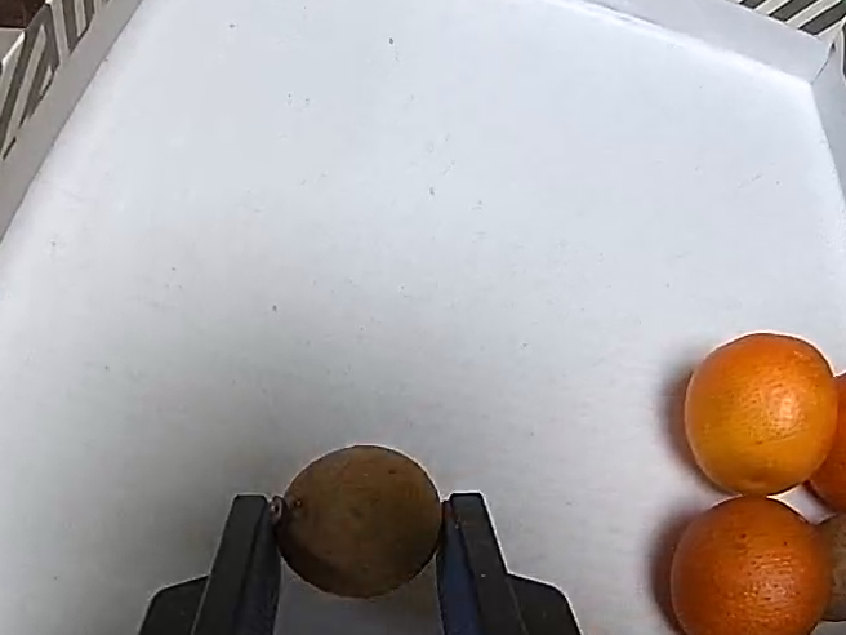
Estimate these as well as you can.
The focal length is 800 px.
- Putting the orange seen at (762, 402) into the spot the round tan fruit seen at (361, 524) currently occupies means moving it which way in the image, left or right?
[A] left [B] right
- A
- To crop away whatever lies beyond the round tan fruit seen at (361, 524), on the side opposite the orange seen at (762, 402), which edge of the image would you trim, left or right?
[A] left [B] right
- A
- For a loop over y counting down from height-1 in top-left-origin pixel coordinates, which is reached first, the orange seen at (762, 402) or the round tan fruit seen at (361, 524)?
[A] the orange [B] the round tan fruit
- B
